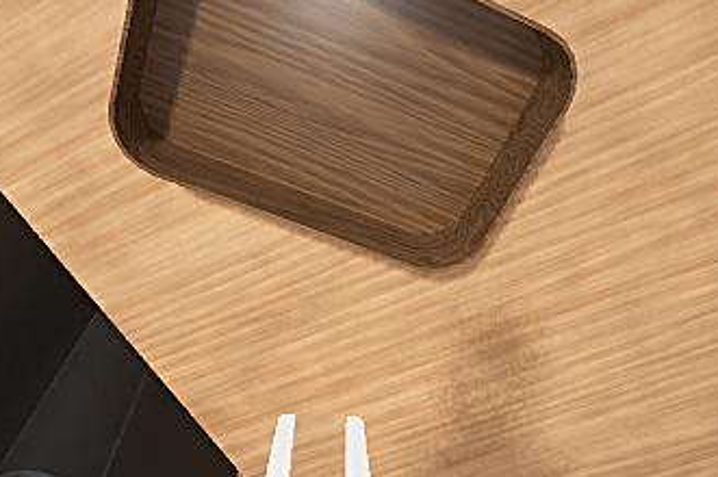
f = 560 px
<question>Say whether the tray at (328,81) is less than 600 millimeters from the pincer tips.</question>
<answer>yes</answer>
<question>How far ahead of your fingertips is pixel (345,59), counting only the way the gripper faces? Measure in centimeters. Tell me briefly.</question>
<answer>The axial distance from the jaws to pixel (345,59) is 27.0 centimeters.</answer>
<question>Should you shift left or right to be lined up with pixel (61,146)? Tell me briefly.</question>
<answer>Compared with the jaws, pixel (61,146) is off to the left.</answer>
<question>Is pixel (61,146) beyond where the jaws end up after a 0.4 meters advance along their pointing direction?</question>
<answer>no</answer>
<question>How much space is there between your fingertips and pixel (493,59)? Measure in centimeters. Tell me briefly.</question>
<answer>Straight-line range from the fingertips to pixel (493,59): 28.5 centimeters.</answer>
